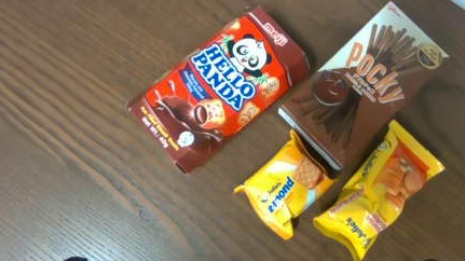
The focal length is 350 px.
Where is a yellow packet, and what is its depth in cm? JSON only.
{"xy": [397, 168], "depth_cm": 29.8}
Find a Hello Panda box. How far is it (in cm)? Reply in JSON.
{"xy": [208, 97], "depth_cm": 28.3}
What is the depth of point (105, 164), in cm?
31.0
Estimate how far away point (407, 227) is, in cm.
32.5
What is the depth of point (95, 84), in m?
0.32
